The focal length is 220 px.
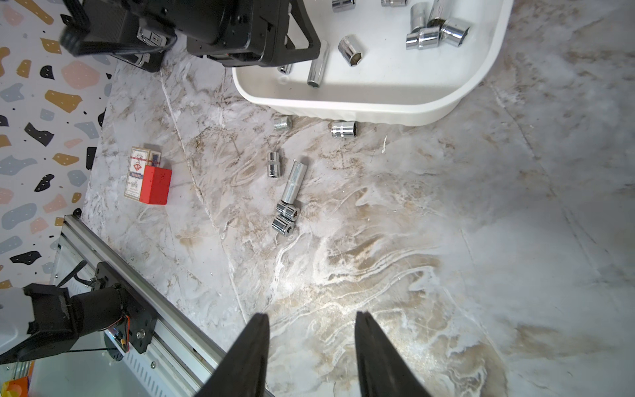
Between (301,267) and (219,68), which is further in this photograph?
(219,68)

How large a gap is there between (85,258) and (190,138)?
38.7 centimetres

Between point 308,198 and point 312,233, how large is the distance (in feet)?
0.133

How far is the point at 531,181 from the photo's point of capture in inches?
7.37

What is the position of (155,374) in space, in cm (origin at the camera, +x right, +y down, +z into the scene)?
(-26.0, 27.3, 36.7)

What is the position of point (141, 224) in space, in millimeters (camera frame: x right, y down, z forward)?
(-321, 47, 417)

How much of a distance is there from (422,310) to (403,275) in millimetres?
33

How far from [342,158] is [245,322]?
241 millimetres

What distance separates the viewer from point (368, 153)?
247mm

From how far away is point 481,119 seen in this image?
205 mm

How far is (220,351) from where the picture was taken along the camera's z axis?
318 millimetres

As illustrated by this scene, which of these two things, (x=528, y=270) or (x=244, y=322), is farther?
(x=244, y=322)

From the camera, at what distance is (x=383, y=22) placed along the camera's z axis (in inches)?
9.70

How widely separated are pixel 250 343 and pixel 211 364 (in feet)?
1.082

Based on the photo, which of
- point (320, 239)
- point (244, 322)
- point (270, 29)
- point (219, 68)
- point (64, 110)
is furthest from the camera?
point (64, 110)

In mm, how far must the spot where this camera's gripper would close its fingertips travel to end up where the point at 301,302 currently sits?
187

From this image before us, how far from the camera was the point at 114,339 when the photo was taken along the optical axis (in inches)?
16.11

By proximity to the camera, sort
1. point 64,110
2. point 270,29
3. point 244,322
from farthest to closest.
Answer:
point 64,110 > point 244,322 > point 270,29

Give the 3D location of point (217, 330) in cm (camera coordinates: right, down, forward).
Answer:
(-13.8, 17.9, 32.1)

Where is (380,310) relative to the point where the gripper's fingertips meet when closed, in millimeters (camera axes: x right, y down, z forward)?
(69, 58, 135)

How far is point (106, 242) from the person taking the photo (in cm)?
46.6

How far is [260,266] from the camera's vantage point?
298 millimetres

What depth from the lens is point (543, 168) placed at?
185 mm

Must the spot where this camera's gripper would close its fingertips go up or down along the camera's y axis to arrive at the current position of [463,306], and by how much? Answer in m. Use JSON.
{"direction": "down", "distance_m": 0.041}

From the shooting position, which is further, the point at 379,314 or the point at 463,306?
the point at 379,314

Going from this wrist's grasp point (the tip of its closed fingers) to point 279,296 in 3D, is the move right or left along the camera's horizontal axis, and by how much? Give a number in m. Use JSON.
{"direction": "left", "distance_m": 0.043}

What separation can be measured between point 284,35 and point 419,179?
16.9cm
